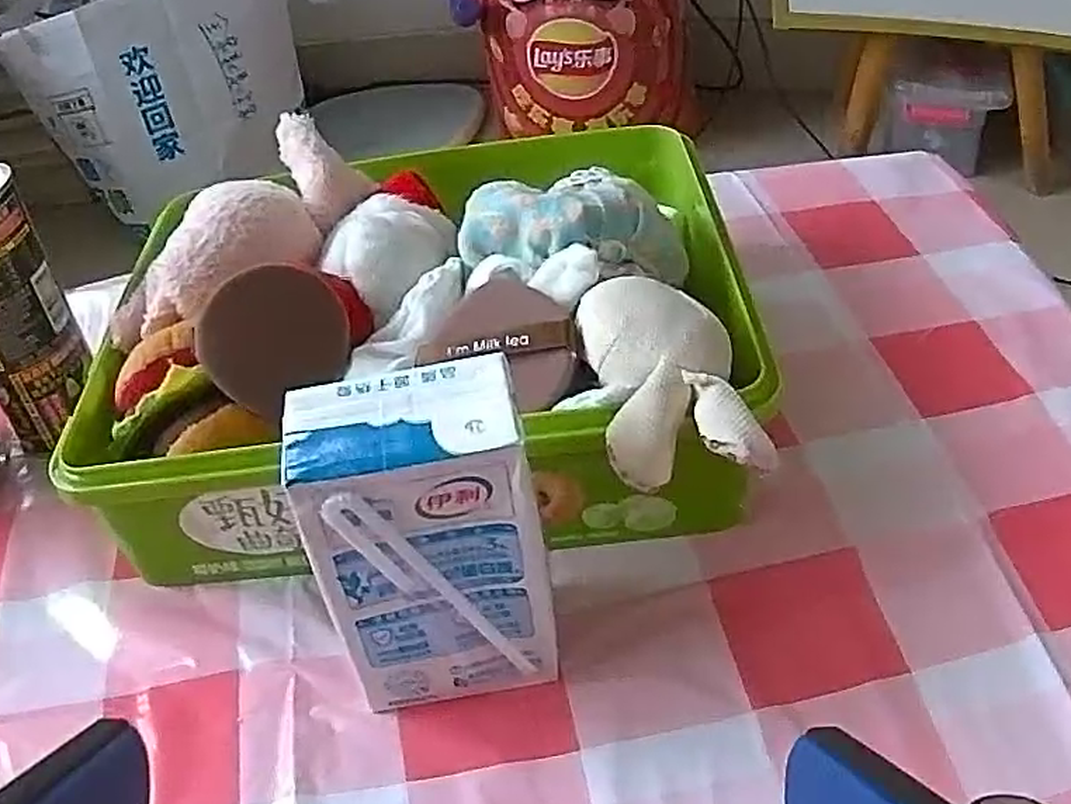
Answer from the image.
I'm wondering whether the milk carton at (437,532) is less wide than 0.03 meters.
No.

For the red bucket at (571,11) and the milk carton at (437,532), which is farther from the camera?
The red bucket.

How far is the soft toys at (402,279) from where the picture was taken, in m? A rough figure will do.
Roughly 0.38 meters.

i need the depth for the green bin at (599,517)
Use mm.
Roughly 363 millimeters.

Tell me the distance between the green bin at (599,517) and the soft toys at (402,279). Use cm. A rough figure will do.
Roughly 11 centimeters.

